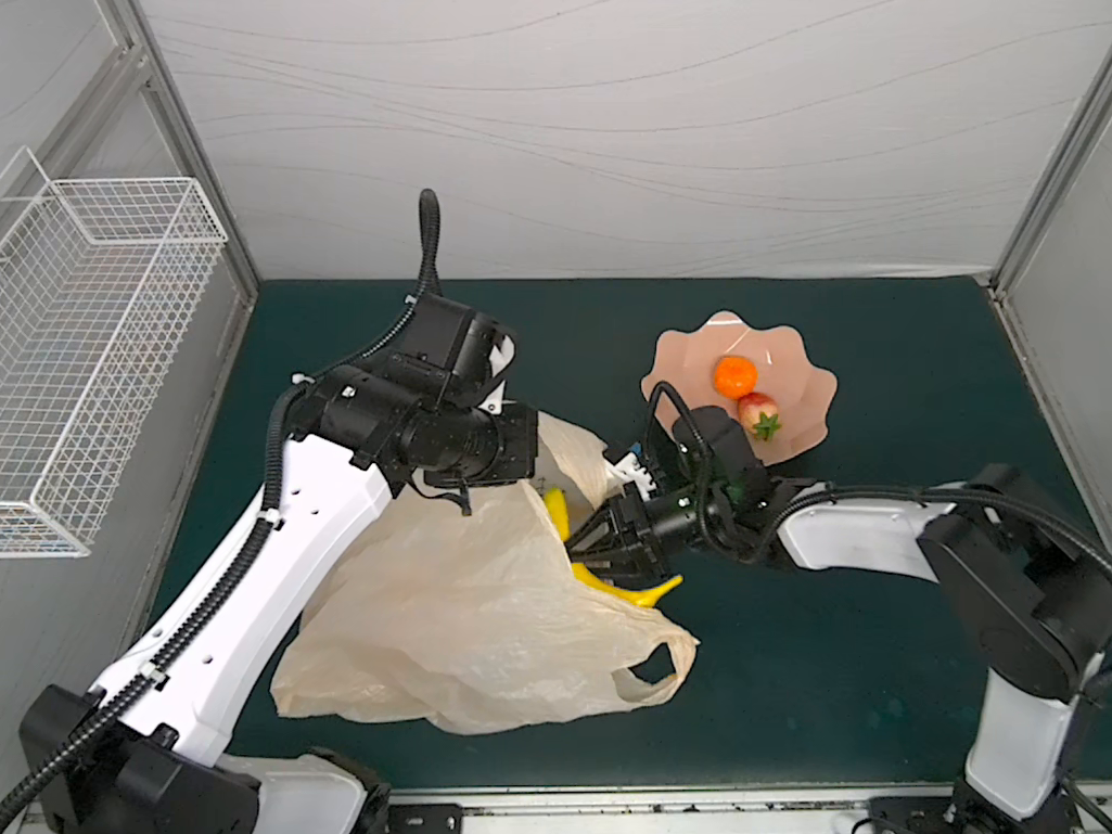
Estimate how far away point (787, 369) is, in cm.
110.5
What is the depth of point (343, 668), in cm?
78.1
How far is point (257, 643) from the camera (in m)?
0.431
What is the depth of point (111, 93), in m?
0.885
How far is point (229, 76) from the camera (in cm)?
100.2
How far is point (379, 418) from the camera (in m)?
0.506
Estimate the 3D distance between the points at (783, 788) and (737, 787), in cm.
4.6
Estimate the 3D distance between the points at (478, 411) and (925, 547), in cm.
35.7
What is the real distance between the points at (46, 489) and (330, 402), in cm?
22.6
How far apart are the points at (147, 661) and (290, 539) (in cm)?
9.0
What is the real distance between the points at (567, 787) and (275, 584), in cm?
49.4
